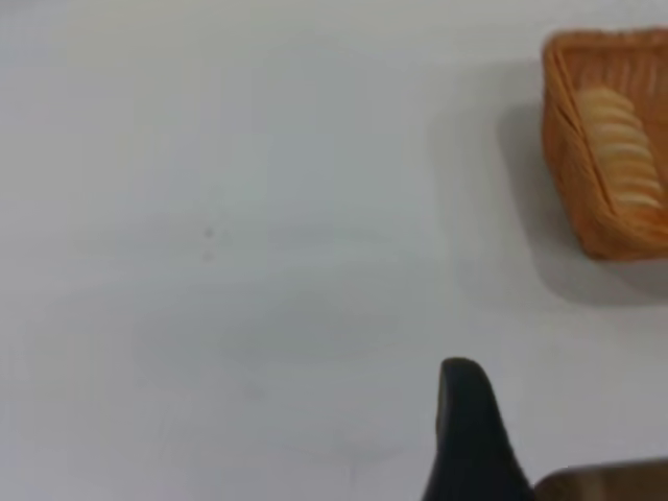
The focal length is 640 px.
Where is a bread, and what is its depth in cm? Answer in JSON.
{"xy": [621, 146], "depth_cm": 48.4}
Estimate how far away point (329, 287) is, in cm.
48.0
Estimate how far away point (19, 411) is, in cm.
42.1
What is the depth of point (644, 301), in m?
0.49
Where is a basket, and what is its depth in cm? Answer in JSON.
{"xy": [585, 198], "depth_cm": 44.9}
